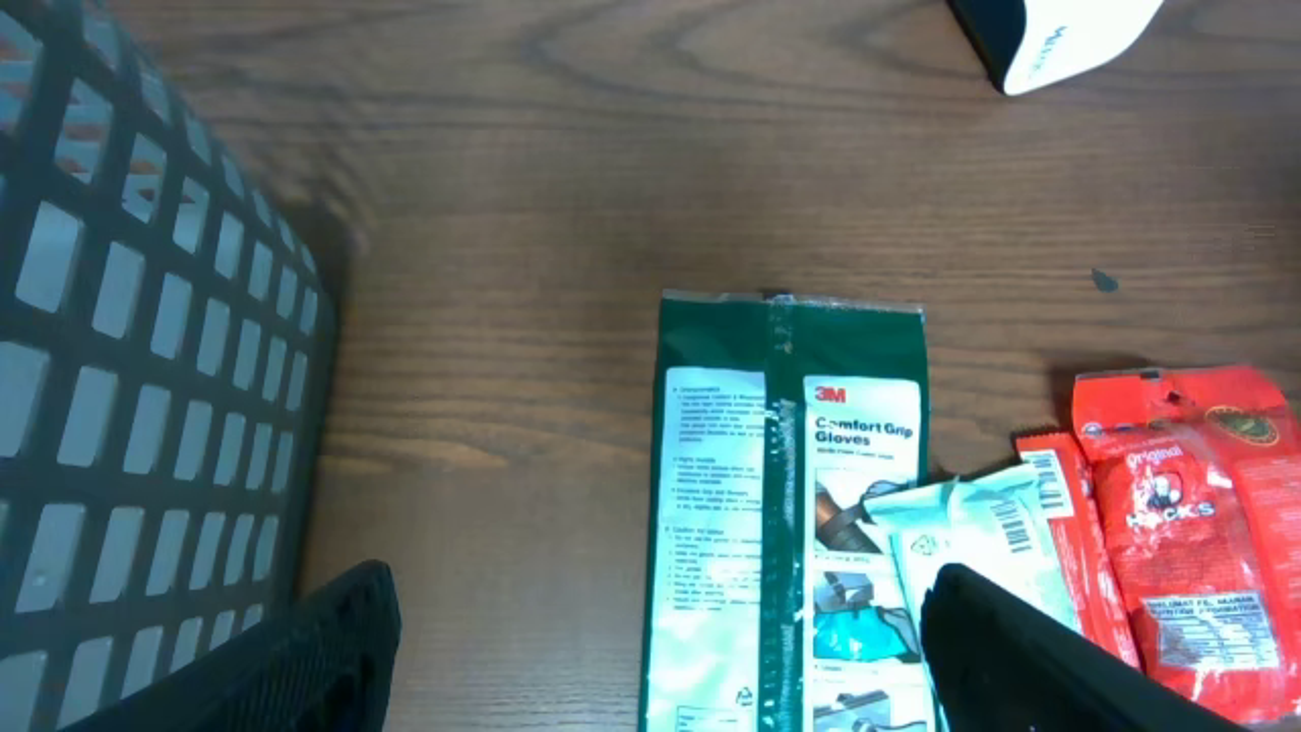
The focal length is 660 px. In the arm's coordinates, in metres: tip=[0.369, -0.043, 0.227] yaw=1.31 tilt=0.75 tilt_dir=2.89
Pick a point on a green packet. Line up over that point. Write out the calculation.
Green packet: at (793, 403)
Spot straight below the gripper: (652, 574)
Offset right in the picture ≈ 0.070 m
Offset up in the picture ≈ 0.084 m
Picture right, in the arm's axes = (cos(yaw), sin(yaw)) = (cos(1.31), sin(1.31)) = (0.258, 0.966)
Picture up, in the arm's axes = (-sin(yaw), cos(yaw)) = (-0.966, 0.258)
Move = offset right · picture right + offset up · picture up = 0.070 · (0.258, 0.966) + 0.084 · (-0.966, 0.258) = (-0.063, 0.089) m
New position = tip + move = (0.369, -0.043) + (-0.063, 0.089) = (0.306, 0.046) m
Length of the move = √((-0.063)² + 0.089²) = 0.109 m
Lined up already (within 0.02 m)? 0.109 ≥ 0.02, so no
